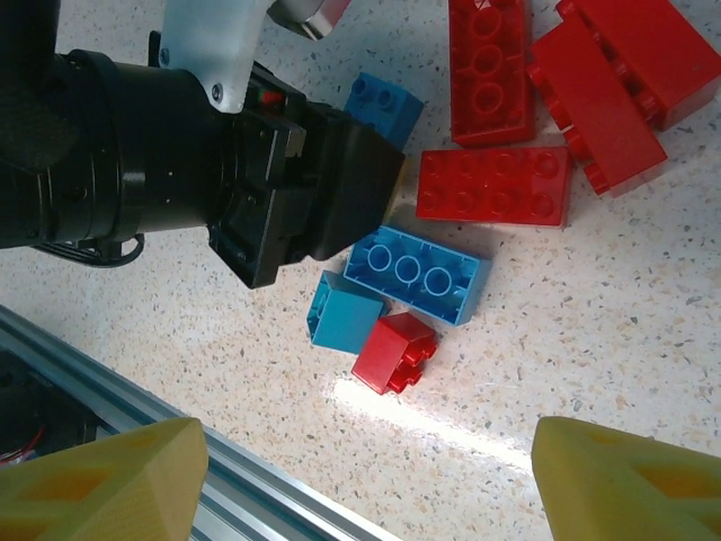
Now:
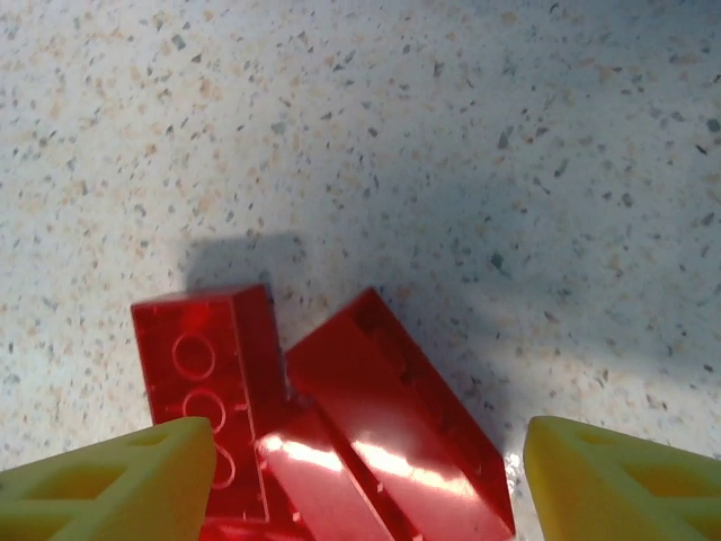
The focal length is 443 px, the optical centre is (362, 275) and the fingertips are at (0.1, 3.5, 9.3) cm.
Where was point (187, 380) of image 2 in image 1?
[479, 40]
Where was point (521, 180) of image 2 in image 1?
out of view
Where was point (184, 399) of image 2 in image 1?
[474, 54]
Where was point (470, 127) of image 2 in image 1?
out of view
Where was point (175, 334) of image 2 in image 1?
[474, 13]
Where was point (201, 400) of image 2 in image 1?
[486, 52]
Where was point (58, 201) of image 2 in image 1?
out of view
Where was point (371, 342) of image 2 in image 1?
out of view
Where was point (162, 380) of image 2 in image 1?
[461, 45]
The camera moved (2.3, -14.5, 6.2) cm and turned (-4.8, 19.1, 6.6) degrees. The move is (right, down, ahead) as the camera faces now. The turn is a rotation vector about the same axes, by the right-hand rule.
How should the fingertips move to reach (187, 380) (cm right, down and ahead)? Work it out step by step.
In image 1: (479, 40)
Lens distortion: small
With the camera's turn undone = (479, 40) rotated by (4.8, -19.1, -6.6) degrees = (300, -8)
Parallax in y = -8 - 380 = -388 px
Pixels from centre = -8 - 275 = -283 px
Depth = (focal length × move down - pixels from centre × move ahead) / parallax = (443 × (-14.5) - (-283) × 6.2) / (-388) = (-6423.5 - (-1754.6)) / (-388) = -4668.9 / (-388) = 12.0 cm
Right of the camera = (x - centre x) × depth / focal length = (187 - 362) × 12.0 / 443 = -4.7 cm
Down from the camera = (y - centre y) × depth / focal length = (380 - 275) × 12.0 / 443 = 2.8 cm
From the fingertips = (right, down, depth) - fingertips = (-4.7, 2.8, 12.0) - (0.1, 3.5, 9.3) = (-4.8, -0.7, 2.7) cm
If I closed now, would that point be between the fingertips? no
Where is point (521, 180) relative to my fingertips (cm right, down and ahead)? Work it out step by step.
In image 1: out of view, so can't triangulate
Estimated depth ≈ 11.5 cm
Right of the camera = (x - centre x) × depth / focal length = (521 - 362) × 11.5 / 443 = 4.1 cm
Down from the camera = (y - centre y) × depth / focal length = (180 - 275) × 11.5 / 443 = -2.5 cm
From the fingertips = (right, down, depth) - fingertips = (4.1, -2.5, 11.5) - (0.1, 3.5, 9.3) = (4.0, -6.0, 2.2) cm
If I closed now, would that point be between the fingertips? no
